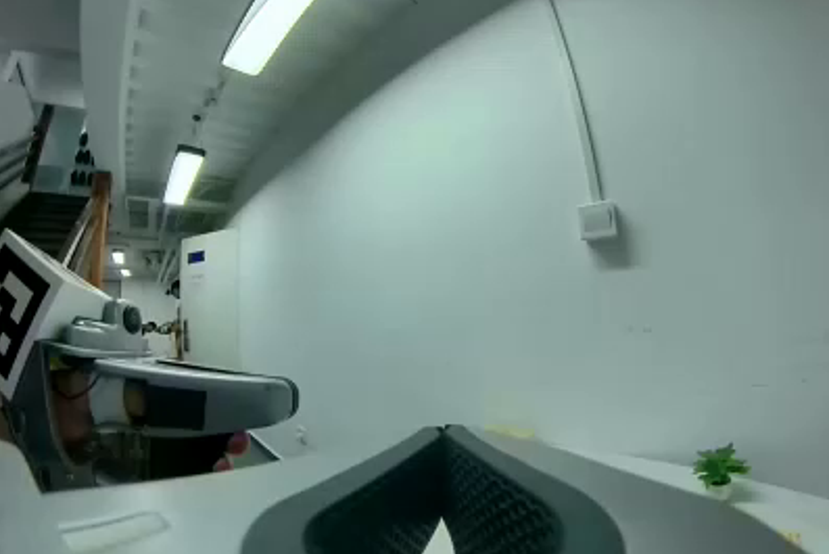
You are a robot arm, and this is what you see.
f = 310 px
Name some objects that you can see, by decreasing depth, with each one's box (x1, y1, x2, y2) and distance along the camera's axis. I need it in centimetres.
1. white cabinet: [180, 228, 240, 368]; 272.5 cm
2. white ceiling light: [163, 144, 205, 205]; 175.7 cm
3. white wall switch box: [578, 201, 618, 243]; 69.9 cm

